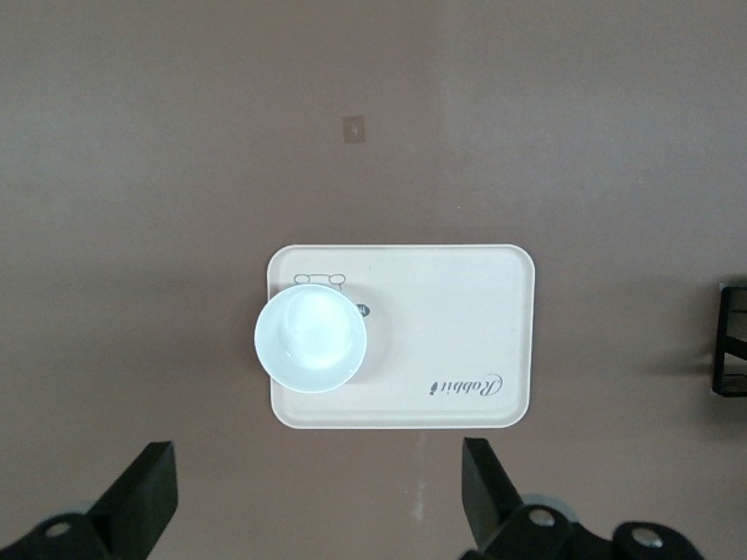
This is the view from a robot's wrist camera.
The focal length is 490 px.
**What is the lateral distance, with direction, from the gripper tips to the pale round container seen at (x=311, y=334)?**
3.7 cm left

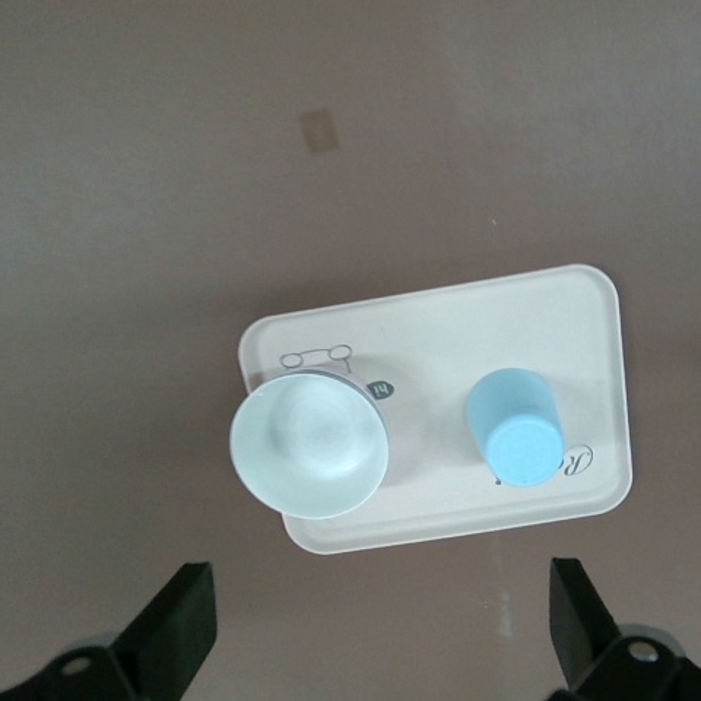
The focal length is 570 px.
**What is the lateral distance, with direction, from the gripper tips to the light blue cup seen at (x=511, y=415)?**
7.3 cm right

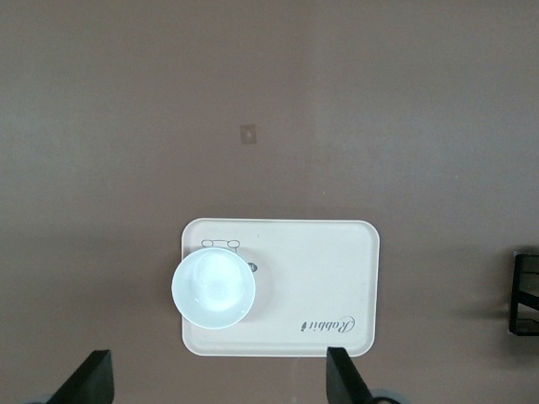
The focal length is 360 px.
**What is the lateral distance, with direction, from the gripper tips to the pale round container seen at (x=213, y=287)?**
3.7 cm left

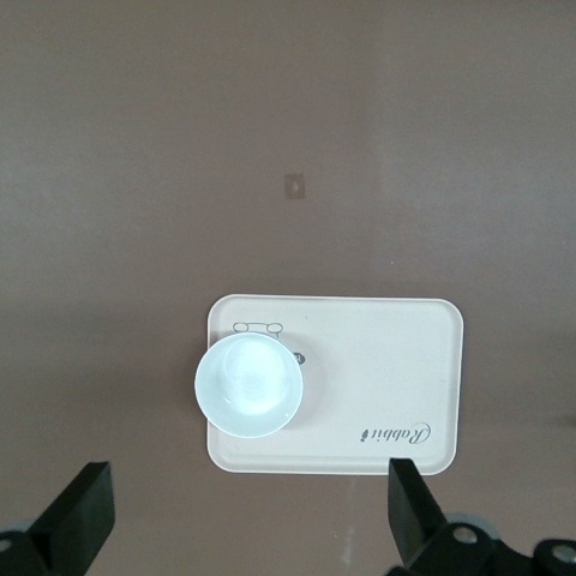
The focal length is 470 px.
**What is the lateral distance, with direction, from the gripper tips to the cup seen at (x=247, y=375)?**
3.1 cm left

